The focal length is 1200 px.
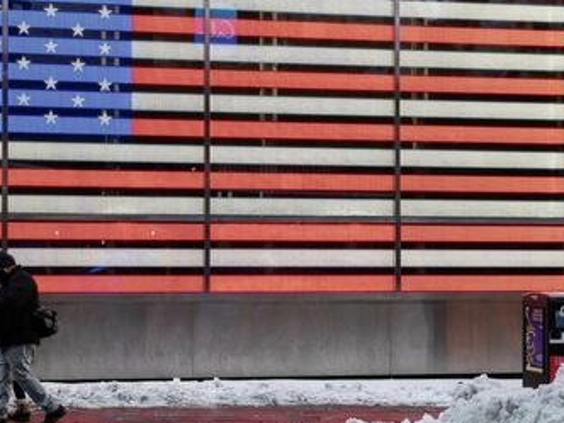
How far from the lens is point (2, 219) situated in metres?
14.4

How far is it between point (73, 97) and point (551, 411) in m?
8.58

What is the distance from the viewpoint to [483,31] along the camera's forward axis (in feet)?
51.4

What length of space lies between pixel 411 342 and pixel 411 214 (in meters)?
1.62

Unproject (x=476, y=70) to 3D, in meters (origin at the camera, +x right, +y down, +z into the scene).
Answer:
(2.53, -1.83, 15.65)

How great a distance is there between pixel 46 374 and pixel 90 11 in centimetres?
444

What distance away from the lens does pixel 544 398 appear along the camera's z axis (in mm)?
7989

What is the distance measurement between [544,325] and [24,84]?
674cm

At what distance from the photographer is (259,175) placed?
15057 millimetres

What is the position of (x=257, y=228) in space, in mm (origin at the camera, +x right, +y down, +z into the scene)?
(-308, 212, 15039)

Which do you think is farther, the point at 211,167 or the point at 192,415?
the point at 211,167

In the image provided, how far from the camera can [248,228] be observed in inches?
591

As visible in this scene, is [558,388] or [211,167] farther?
[211,167]

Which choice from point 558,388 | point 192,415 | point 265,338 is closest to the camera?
point 558,388

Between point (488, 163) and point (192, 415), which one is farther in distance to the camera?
point (488, 163)

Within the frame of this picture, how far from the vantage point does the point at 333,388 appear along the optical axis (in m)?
14.3

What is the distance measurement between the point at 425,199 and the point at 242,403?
3.82 metres

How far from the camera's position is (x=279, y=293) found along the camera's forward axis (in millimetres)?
15017

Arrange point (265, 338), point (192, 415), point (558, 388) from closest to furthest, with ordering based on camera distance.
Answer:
1. point (558, 388)
2. point (192, 415)
3. point (265, 338)

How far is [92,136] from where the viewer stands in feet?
48.1

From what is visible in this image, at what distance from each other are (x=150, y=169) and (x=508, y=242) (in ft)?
15.6

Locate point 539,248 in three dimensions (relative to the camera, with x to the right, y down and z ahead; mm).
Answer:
(3370, 489, 15797)

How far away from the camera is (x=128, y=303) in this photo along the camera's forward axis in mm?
14609
